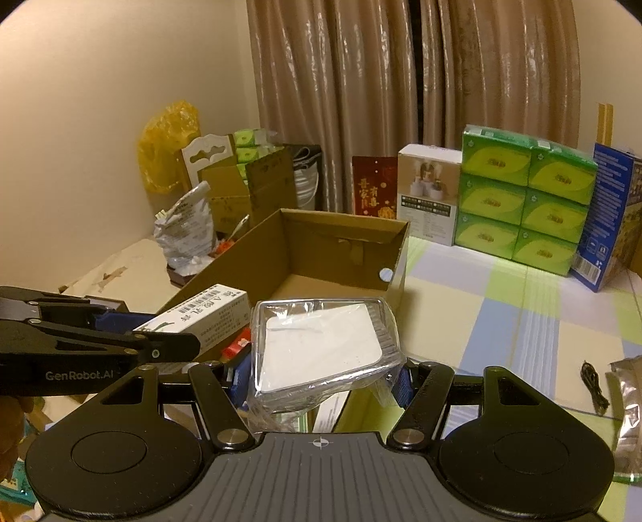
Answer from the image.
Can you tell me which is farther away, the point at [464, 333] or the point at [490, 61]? That would be the point at [490, 61].
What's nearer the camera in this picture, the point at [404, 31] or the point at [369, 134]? The point at [404, 31] is closer.
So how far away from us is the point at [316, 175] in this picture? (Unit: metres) Approximately 1.59 meters.
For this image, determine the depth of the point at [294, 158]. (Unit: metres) I'd say 1.47 meters.
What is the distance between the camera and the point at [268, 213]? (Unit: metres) 1.31 meters.
